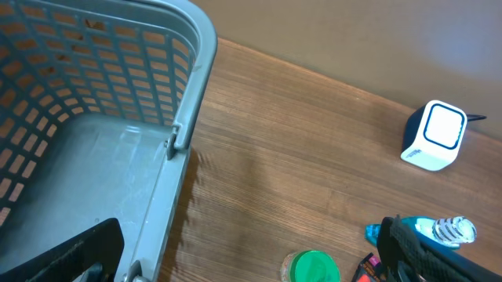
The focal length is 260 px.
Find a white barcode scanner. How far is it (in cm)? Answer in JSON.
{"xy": [436, 124], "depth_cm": 51.0}
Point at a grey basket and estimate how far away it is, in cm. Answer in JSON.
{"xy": [107, 59], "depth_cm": 33.5}
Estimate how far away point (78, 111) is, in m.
0.472
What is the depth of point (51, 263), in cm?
6.3
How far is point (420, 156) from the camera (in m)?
0.519
